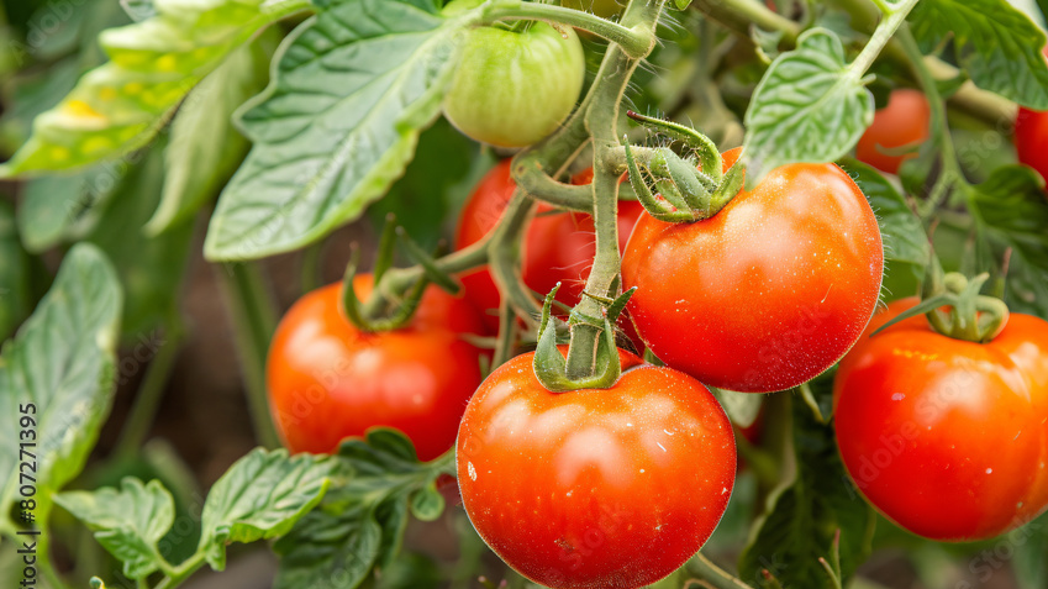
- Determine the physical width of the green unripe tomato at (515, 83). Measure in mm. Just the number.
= 38
